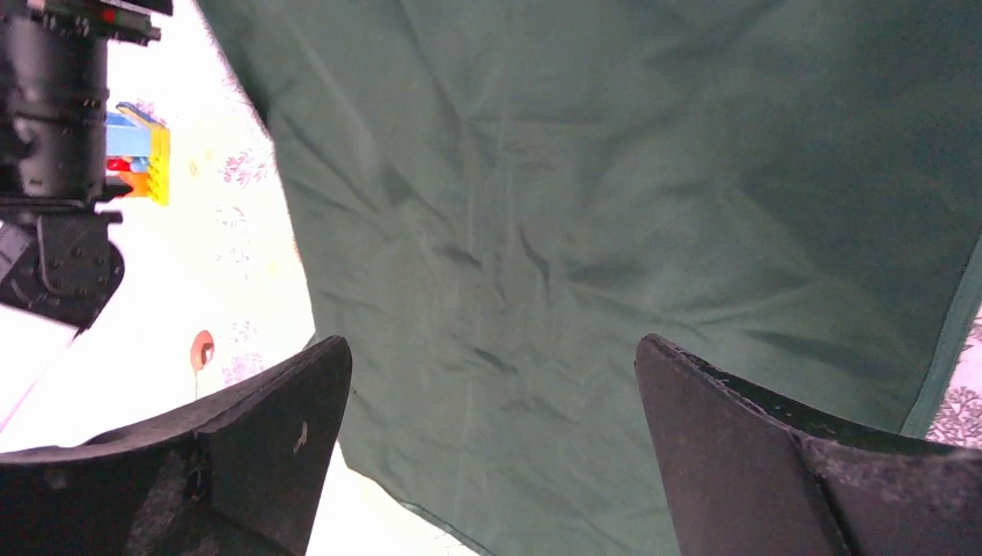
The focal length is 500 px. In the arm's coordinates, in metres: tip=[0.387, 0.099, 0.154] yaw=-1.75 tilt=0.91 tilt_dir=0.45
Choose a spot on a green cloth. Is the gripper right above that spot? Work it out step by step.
Green cloth: pixel (587, 173)
Where the gripper would land: (664, 278)
Offset right in the picture ~ -0.047 m
Offset up in the picture ~ 0.056 m
Picture right, in the arm's axes = (cos(yaw), sin(yaw)) = (cos(-1.75), sin(-1.75)) = (-0.178, -0.984)
Picture up, in the arm's axes = (-sin(yaw), cos(yaw)) = (0.984, -0.178)
Move = offset right * picture right + offset up * picture up = -0.047 * (-0.178, -0.984) + 0.056 * (0.984, -0.178) = (0.063, 0.036) m
Target = tip + move = (0.387, 0.099) + (0.063, 0.036) = (0.450, 0.135) m
Length of the move = sqrt(0.063**2 + 0.036**2) = 0.073 m
Lined up (within 0.02 m)? 0.073 >= 0.02, so no
